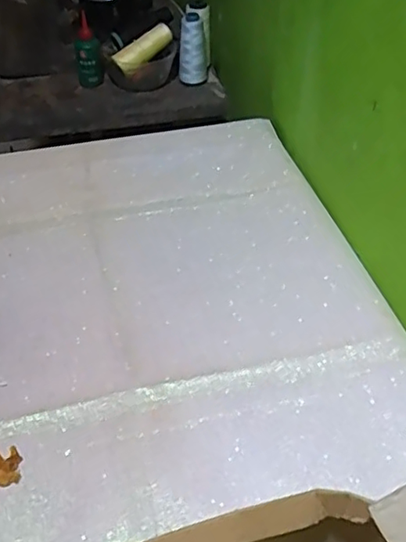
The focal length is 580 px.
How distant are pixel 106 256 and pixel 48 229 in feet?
0.31

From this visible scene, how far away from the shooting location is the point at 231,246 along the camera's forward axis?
666 millimetres

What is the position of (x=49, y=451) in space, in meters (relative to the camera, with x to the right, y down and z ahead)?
(-0.131, 0.153, 0.501)

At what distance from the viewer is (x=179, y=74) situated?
35.99 inches

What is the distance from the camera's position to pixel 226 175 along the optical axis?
75.1 cm

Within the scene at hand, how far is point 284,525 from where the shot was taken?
0.36 m

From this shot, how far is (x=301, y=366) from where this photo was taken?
558 mm

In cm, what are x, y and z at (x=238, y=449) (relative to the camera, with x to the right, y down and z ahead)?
(2.9, 15.0, 50.3)

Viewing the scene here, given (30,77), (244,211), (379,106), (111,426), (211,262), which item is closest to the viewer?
(111,426)

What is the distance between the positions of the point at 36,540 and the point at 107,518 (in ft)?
0.18

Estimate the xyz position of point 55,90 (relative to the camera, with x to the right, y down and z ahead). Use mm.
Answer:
(-239, -292, 914)

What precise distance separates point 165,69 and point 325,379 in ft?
1.88

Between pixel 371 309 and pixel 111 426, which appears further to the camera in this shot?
pixel 371 309

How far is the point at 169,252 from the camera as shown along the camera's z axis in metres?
0.66

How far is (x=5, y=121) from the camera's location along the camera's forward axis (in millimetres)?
876

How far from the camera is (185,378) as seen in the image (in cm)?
54.8

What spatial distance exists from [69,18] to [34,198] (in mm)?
465

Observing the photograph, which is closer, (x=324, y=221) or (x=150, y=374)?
(x=150, y=374)

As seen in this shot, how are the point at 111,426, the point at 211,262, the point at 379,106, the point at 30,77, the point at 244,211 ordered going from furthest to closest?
1. the point at 30,77
2. the point at 244,211
3. the point at 211,262
4. the point at 379,106
5. the point at 111,426

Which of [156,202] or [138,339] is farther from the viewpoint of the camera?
[156,202]

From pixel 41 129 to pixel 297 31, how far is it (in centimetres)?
41.4

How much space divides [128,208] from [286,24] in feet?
1.04

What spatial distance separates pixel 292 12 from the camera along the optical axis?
28.18 inches
